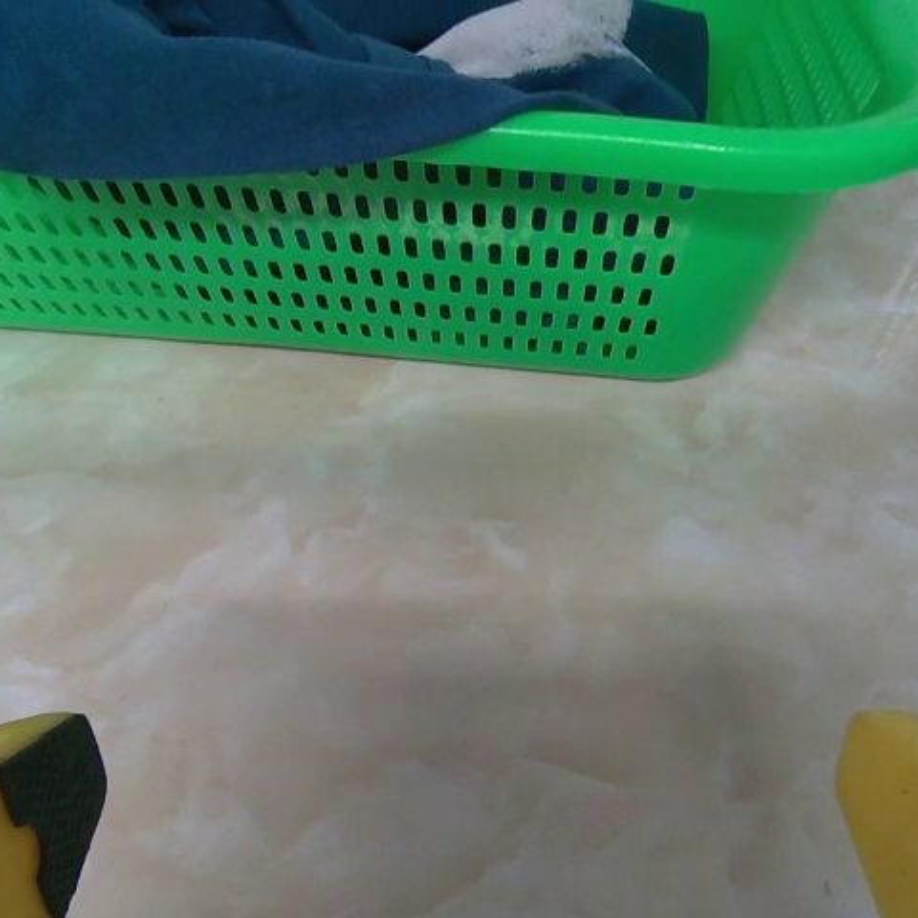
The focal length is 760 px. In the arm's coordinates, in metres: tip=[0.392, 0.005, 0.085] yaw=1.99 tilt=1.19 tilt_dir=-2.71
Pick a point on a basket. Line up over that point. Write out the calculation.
Basket: at (429, 266)
Going straight down, the gripper lands at: (482, 898)
Offset right in the picture ≈ -0.011 m
Offset up in the picture ≈ 0.140 m
Picture right, in the arm's axes = (cos(yaw), sin(yaw)) = (cos(1.99), sin(1.99)) = (-0.407, 0.913)
Picture up, in the arm's axes = (-sin(yaw), cos(yaw)) = (-0.913, -0.407)
Move = offset right * picture right + offset up * picture up = -0.011 * (-0.407, 0.913) + 0.140 * (-0.913, -0.407) = (-0.123, -0.067) m
New position = tip + move = (0.392, 0.005) + (-0.123, -0.067) = (0.269, -0.062) m
Distance to move = sqrt((-0.123)^2 + (-0.067)^2) = 0.140 m
Already lined up (within 0.02 m)? 0.140 >= 0.02, so no
